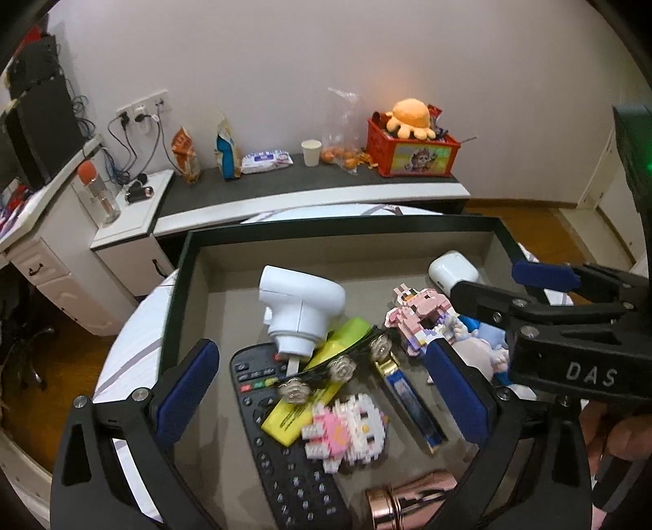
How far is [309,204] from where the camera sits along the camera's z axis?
0.771m

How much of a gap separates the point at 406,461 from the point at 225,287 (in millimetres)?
202

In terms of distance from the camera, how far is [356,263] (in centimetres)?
21.8

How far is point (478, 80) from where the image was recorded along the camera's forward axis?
29.08 inches

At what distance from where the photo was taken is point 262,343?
0.173 metres

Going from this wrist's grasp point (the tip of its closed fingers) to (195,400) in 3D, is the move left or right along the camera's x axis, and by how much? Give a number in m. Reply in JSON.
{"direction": "left", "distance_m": 0.048}

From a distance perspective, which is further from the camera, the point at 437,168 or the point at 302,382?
the point at 437,168

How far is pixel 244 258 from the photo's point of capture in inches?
7.93

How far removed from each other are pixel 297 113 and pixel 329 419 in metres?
0.987

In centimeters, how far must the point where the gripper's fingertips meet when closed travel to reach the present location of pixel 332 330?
3.7

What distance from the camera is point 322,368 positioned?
139 millimetres

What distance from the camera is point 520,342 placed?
61 millimetres

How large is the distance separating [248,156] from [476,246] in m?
0.934

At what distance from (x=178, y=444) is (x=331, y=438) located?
9.5 cm

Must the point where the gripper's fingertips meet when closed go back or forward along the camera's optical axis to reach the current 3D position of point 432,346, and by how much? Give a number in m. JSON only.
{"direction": "back", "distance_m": 0.032}

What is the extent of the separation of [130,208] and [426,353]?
1.025 m

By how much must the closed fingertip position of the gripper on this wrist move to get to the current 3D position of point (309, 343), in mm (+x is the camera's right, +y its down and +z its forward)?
(-6, 10, 15)

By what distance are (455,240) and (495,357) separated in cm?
11.6

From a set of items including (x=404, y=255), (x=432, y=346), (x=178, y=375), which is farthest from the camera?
(x=404, y=255)

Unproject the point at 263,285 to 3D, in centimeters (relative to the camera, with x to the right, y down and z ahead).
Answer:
(-3.4, 1.0, 14.7)

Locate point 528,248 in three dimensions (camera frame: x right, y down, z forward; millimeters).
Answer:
(1370, -128, 1227)

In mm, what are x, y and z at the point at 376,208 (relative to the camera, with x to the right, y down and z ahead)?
(66, -70, 285)

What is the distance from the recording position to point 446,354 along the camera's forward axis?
8.9cm

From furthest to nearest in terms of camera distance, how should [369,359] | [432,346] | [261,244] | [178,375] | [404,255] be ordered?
[404,255], [261,244], [369,359], [432,346], [178,375]

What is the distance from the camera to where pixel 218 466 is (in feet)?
0.407

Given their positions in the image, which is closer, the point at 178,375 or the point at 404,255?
the point at 178,375

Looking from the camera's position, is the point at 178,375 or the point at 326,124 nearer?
the point at 178,375
